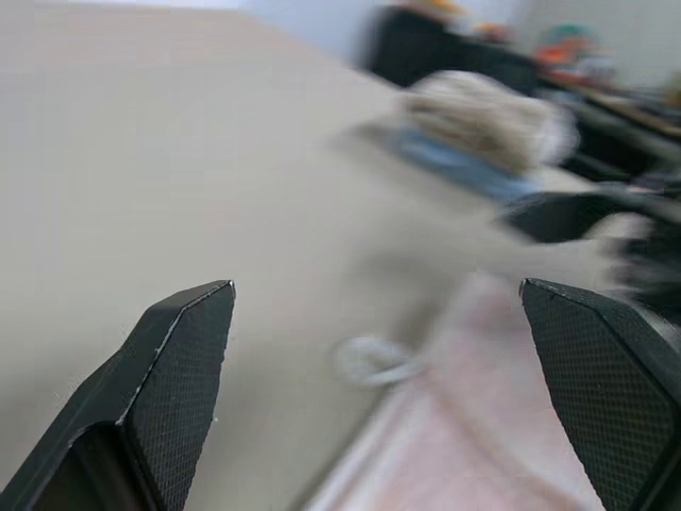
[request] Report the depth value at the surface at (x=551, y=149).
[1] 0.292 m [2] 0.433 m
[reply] 2
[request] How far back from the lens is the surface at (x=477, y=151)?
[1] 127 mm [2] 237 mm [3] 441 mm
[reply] 3
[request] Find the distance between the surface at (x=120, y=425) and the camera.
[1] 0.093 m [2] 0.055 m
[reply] 2
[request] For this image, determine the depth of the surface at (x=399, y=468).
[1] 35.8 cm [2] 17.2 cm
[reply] 2
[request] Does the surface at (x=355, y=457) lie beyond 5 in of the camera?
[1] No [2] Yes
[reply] 2
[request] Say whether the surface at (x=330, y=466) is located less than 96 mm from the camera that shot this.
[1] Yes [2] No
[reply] 2
